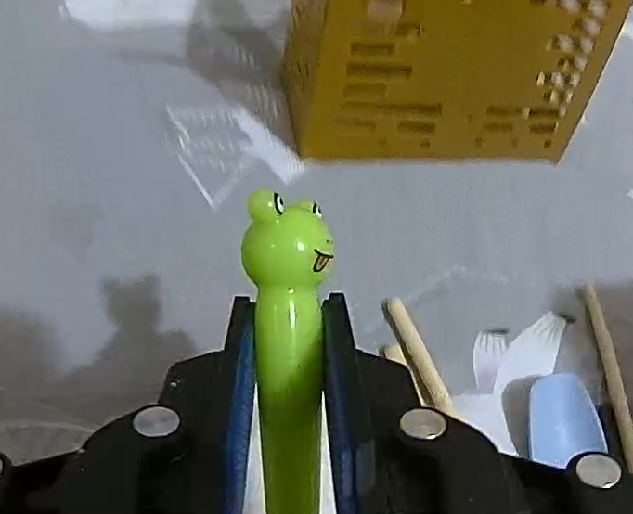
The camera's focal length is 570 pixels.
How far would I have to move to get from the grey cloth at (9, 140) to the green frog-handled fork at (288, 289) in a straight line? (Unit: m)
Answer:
0.203 metres
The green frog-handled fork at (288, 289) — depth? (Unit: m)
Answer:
0.109 metres
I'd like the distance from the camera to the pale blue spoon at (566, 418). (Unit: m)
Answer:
0.191 metres
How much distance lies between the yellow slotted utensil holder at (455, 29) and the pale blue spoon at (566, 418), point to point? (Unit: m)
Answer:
0.161 metres
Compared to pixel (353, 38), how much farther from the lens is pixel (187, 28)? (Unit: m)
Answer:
0.096 metres
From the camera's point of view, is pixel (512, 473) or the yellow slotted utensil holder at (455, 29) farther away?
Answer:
the yellow slotted utensil holder at (455, 29)
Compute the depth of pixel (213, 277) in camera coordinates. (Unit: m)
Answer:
0.220 metres
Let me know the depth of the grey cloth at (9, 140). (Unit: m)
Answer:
0.243 metres
